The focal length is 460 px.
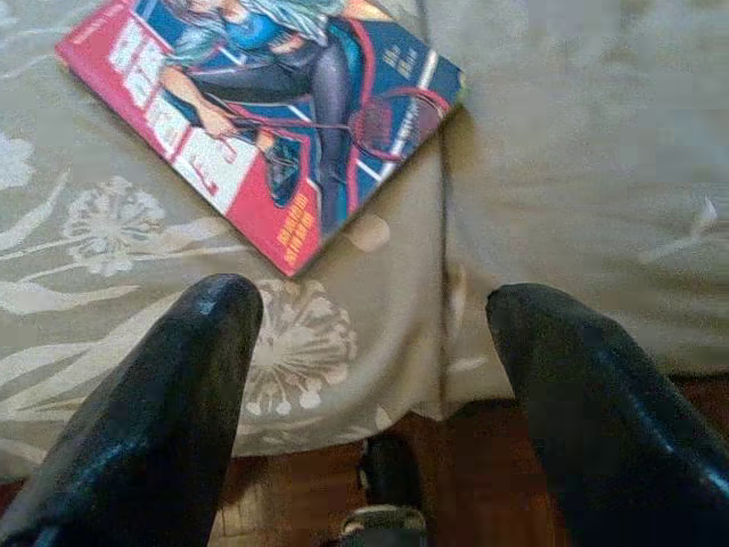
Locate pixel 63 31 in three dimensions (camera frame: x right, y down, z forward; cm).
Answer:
(-18.1, -14.6, 27.7)

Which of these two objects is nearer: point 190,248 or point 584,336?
point 584,336

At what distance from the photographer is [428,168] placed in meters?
0.255

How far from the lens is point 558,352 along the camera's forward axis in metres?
0.076

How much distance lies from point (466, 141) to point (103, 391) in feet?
0.773

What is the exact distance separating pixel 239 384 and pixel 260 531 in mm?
667

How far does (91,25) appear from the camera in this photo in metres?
0.271

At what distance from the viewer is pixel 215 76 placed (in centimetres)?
26.0

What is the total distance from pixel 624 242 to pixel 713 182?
0.188 feet

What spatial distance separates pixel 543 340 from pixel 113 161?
10.41 inches

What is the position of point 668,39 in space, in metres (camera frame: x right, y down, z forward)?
(0.179, -0.133, 0.260)

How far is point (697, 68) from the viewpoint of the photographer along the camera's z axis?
0.256m

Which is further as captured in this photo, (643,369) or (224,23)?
(224,23)

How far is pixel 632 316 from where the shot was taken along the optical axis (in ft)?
0.873

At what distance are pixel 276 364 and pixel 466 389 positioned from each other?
0.116 m

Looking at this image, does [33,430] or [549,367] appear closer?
[549,367]

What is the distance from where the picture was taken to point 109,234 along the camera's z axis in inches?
10.15

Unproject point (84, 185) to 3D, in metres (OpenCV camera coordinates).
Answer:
(-0.159, -0.049, 0.262)

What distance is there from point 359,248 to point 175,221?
105 mm

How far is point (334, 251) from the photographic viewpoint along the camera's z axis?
0.826 feet

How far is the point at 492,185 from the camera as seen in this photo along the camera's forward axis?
0.833 ft
